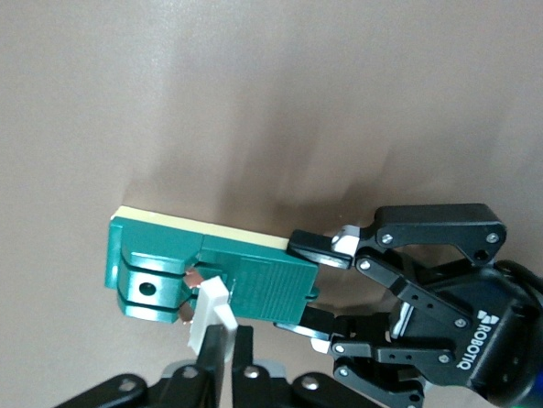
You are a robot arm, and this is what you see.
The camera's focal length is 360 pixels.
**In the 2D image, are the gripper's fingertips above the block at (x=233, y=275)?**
No.

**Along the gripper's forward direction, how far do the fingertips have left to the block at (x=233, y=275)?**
About 3.5 cm, forward only.

